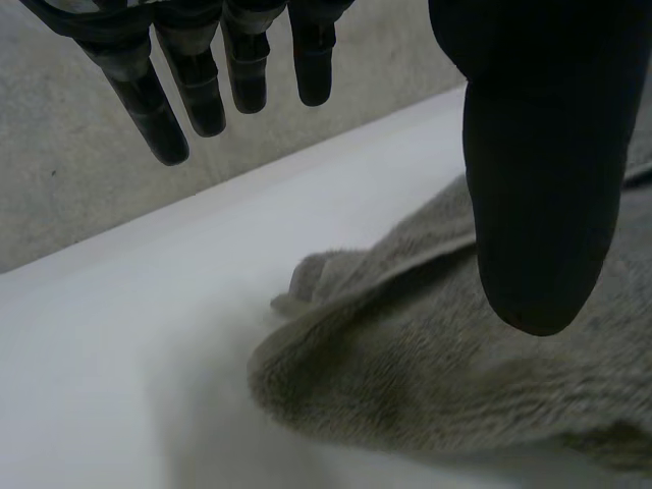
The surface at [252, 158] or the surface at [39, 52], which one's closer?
surface at [39, 52]
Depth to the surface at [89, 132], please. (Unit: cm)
54.9
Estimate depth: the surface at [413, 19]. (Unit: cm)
78.2
